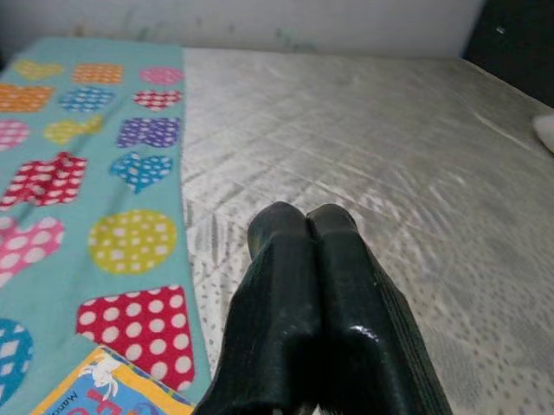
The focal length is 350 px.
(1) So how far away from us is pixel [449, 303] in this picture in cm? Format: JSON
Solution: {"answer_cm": 52.2}
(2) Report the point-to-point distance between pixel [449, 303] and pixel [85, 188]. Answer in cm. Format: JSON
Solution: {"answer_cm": 62.9}
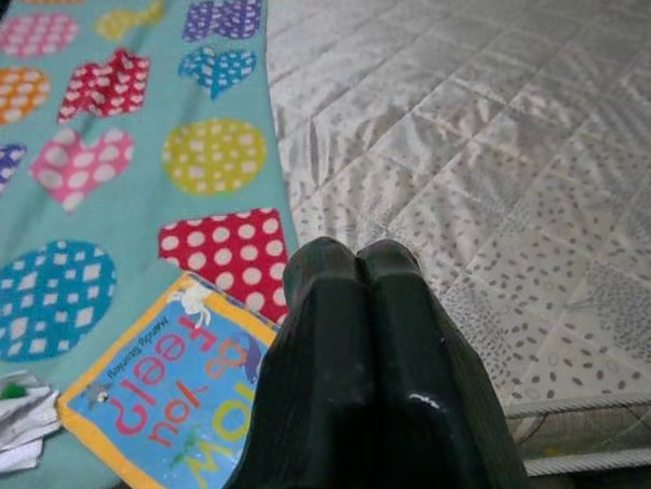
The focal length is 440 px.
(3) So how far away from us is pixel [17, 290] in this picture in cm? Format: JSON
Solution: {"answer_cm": 43.4}
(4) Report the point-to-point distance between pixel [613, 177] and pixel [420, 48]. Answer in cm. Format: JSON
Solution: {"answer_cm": 34.7}
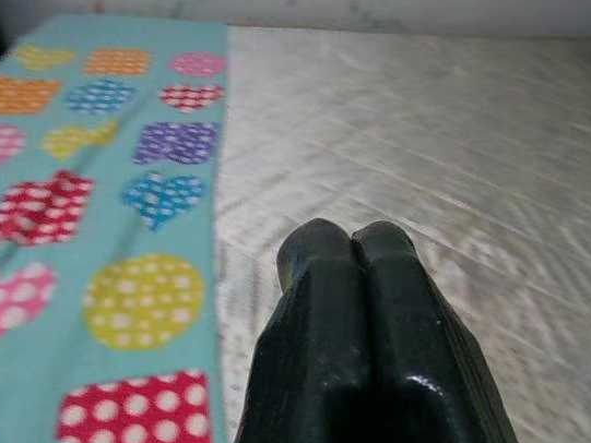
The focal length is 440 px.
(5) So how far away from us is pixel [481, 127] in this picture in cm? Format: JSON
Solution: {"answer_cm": 87.7}
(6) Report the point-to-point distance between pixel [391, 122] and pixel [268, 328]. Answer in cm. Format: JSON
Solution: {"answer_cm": 84.6}
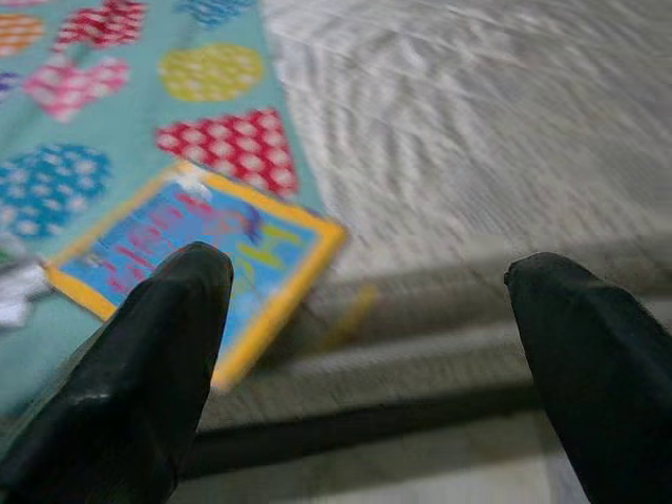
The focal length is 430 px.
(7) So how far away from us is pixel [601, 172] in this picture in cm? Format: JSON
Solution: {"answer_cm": 40.7}
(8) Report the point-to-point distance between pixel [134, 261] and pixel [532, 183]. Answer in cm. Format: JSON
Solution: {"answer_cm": 35.7}
